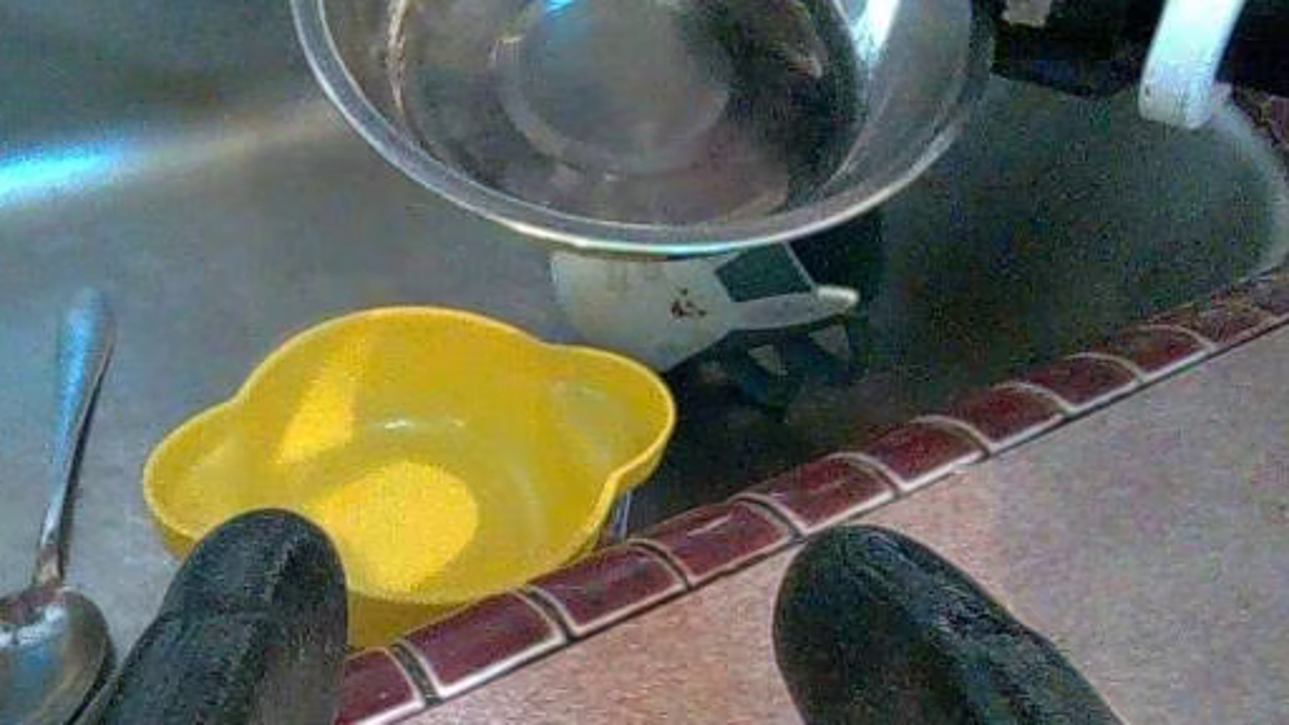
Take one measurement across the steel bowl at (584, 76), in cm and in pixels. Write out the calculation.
Physical size ~ 12.6 cm
Opposite edges: (318, 76), (985, 76)
Apparent size = 985 - 318 = 667 px
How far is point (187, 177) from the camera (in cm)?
39.9
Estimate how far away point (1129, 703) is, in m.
0.14
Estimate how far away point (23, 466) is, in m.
0.32
